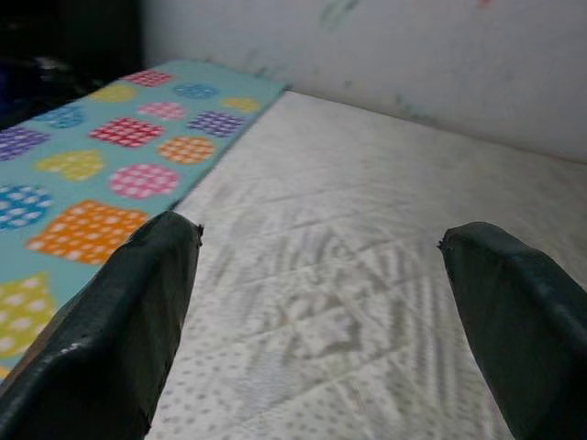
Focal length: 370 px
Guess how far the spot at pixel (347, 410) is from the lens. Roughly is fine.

Approx. 0.45 m.

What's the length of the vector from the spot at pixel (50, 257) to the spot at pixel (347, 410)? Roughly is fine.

Approx. 0.48 m.

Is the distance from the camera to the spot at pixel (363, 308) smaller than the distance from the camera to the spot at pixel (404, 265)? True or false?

True.

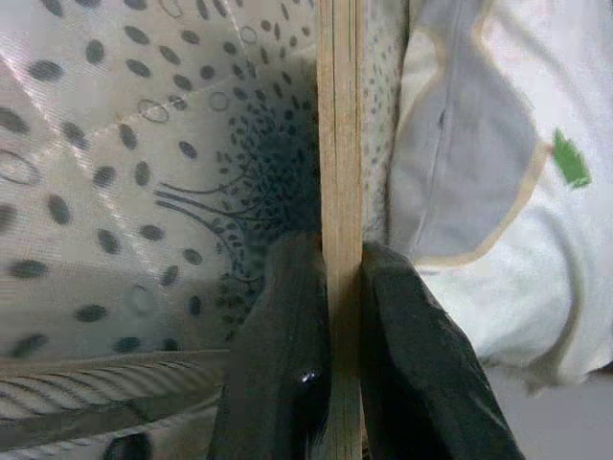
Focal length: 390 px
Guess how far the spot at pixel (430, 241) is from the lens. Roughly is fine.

Approx. 0.29 m.

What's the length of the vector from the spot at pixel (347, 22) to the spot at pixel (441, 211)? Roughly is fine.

Approx. 0.24 m.

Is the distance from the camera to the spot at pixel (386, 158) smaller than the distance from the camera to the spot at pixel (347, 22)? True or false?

False.

